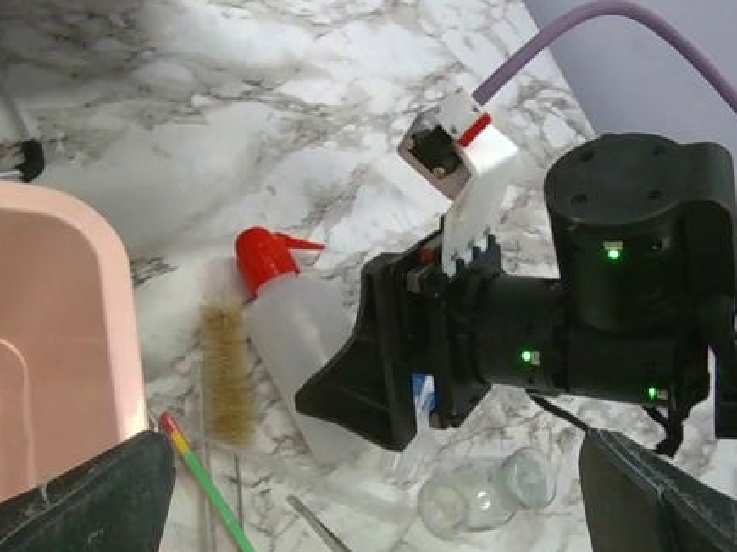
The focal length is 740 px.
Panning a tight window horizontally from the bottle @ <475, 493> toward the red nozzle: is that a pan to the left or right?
left
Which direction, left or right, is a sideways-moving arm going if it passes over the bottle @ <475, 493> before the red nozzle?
left
